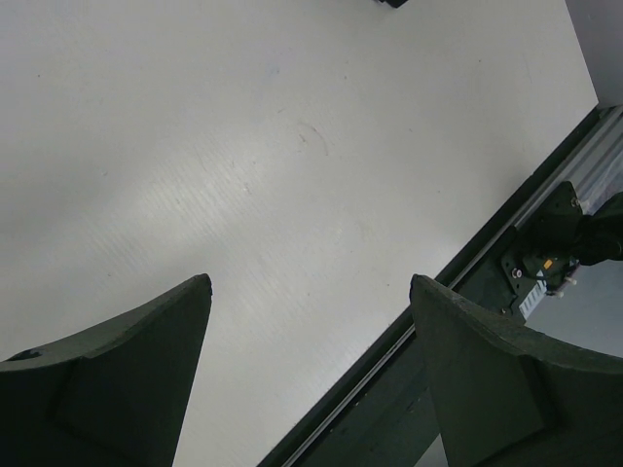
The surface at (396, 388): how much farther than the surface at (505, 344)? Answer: About 37.1 centimeters.
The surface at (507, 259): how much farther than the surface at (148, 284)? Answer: About 20.1 centimeters.
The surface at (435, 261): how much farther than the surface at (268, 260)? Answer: About 10.2 centimeters.
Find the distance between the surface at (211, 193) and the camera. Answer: About 34.6 centimeters.
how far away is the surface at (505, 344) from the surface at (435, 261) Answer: About 41.0 centimeters.
